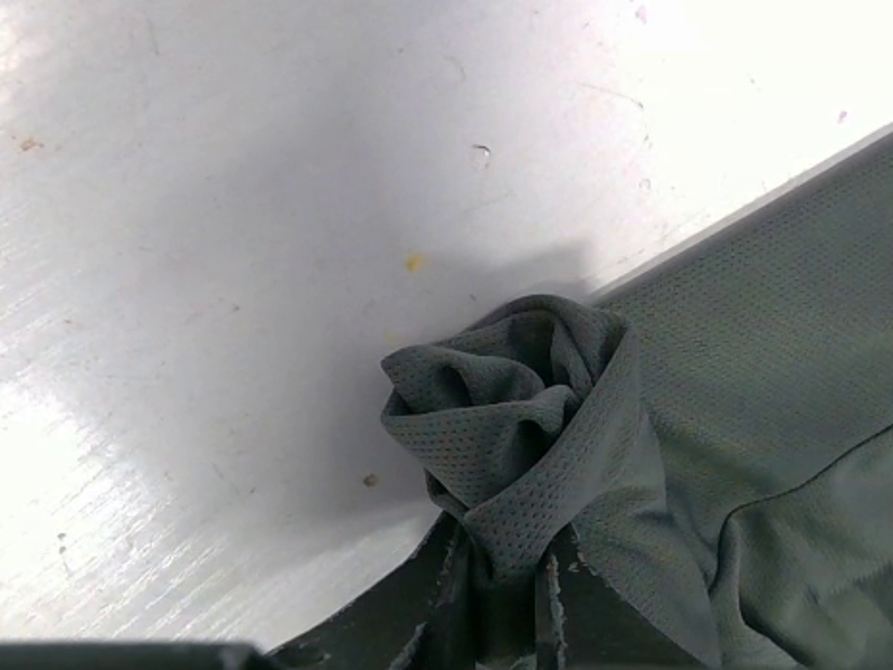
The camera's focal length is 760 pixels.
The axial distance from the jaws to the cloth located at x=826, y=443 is 3.8 cm.
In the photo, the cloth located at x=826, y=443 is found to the right of the gripper.
